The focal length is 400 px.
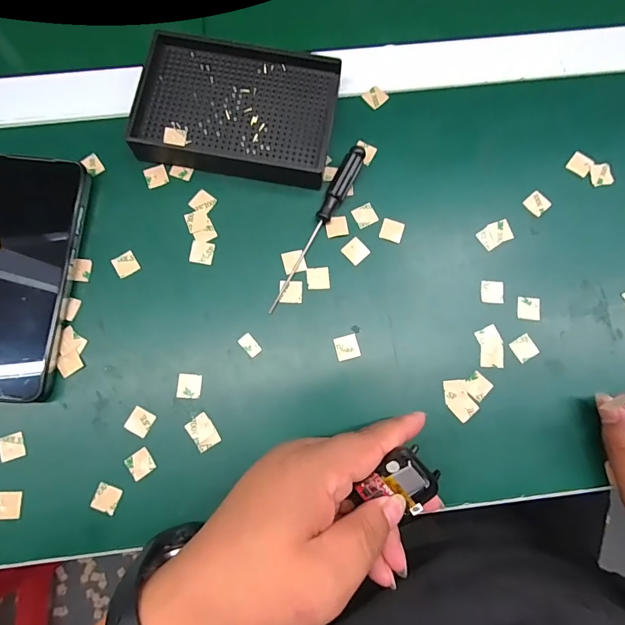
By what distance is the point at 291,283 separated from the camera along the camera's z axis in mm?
278

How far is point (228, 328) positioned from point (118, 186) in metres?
0.134

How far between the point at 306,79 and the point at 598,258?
24.6 centimetres

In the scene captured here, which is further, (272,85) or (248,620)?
(272,85)

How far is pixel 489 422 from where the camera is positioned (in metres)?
0.264

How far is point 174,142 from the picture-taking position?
27.9 centimetres

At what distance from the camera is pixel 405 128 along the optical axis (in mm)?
302

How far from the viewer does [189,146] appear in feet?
0.919

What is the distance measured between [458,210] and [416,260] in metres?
0.050

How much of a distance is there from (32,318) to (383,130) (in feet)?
0.910

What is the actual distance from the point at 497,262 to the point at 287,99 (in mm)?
191

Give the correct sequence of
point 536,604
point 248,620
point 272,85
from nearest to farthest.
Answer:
point 248,620 → point 536,604 → point 272,85

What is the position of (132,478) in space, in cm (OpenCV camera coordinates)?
(-11.4, 10.5, 25.4)

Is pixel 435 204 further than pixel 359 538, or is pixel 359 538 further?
pixel 435 204

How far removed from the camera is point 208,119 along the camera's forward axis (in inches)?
11.25

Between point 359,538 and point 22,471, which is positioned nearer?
point 359,538

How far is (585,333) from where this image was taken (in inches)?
10.86

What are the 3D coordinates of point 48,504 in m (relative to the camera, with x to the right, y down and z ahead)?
(-0.165, 0.121, 0.251)

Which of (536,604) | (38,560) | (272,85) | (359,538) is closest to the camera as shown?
(359,538)

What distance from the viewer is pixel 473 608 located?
0.713ft

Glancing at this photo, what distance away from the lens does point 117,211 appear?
0.949ft

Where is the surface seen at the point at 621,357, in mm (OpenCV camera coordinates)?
(209, 31, 272)

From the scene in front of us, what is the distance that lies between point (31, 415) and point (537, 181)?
1.262 feet
